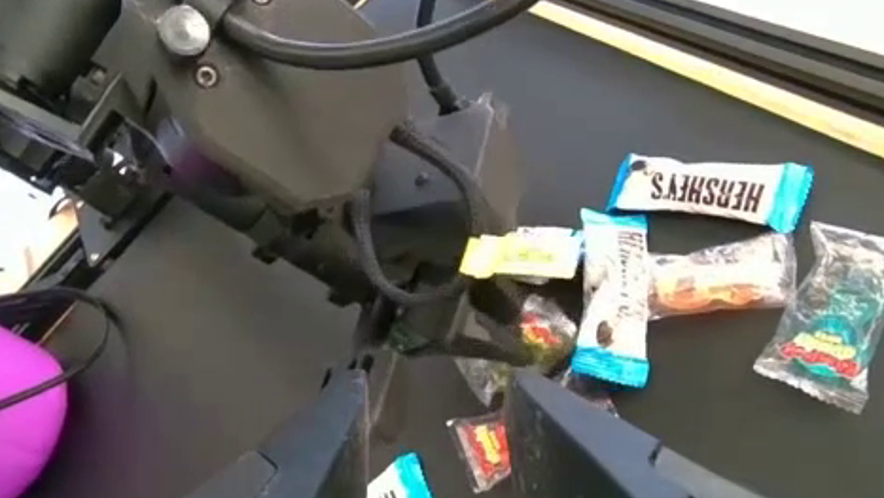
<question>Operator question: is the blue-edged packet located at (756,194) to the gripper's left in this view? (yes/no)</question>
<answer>no</answer>
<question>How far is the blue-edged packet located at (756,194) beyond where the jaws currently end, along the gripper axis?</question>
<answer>7.3 inches</answer>
